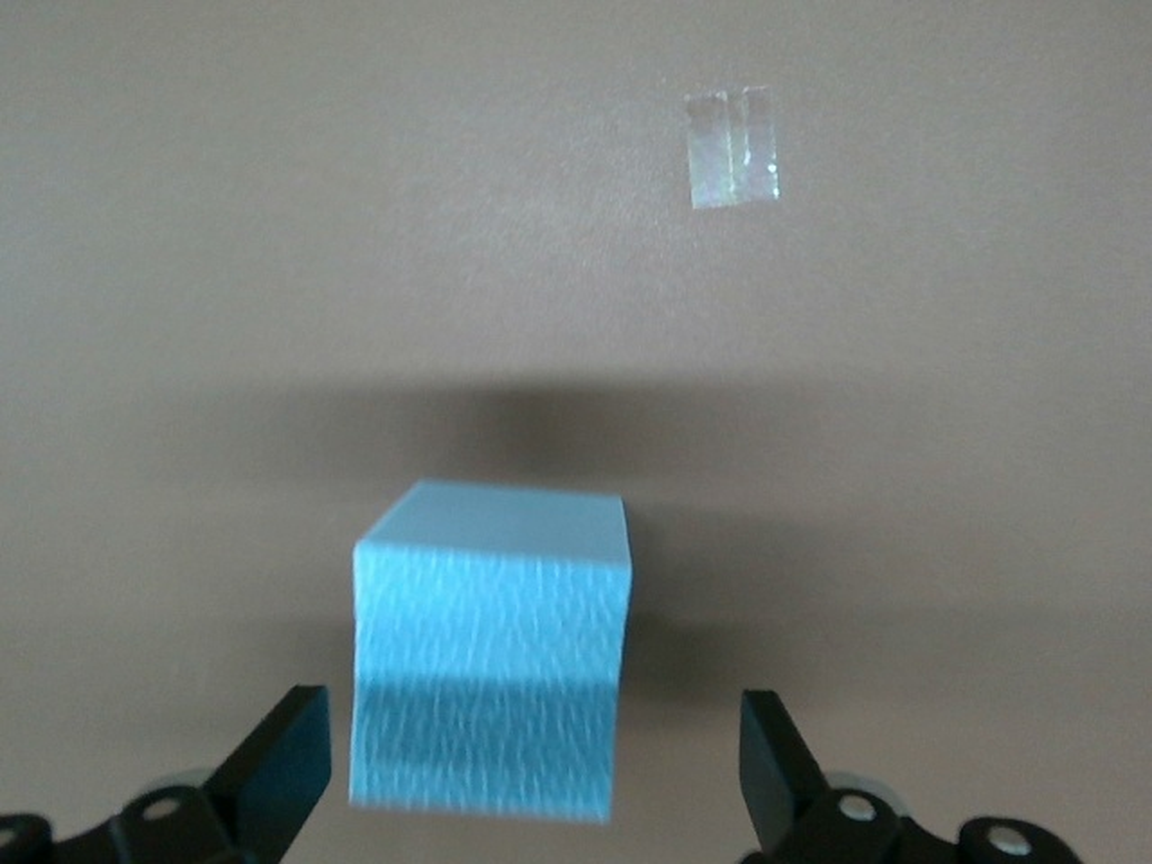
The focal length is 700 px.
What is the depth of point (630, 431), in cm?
20.4
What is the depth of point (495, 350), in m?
0.20
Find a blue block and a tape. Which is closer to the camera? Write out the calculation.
Blue block: at (490, 670), depth ≈ 14.5 cm
Tape: at (731, 150), depth ≈ 18.9 cm
Compare the depths: 14.5 < 18.9
Closer: blue block
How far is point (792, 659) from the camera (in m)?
0.22
